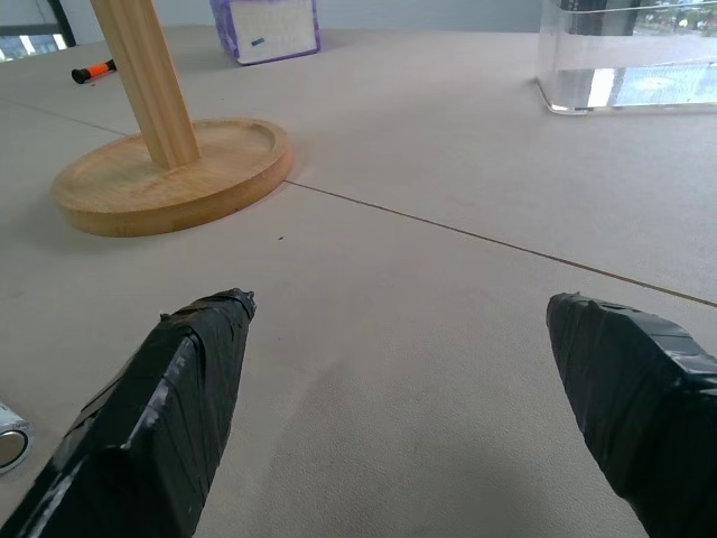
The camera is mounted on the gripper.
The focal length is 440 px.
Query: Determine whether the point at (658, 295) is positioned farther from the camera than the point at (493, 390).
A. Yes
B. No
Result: A. Yes
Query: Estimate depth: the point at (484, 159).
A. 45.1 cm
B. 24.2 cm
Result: B. 24.2 cm
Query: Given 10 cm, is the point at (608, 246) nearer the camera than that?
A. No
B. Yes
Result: A. No
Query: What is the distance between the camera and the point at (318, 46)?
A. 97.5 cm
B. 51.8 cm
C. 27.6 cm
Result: B. 51.8 cm
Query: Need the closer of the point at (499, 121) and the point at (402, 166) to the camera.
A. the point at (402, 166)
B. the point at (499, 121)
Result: A. the point at (402, 166)
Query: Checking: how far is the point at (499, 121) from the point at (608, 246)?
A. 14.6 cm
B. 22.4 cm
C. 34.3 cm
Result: A. 14.6 cm
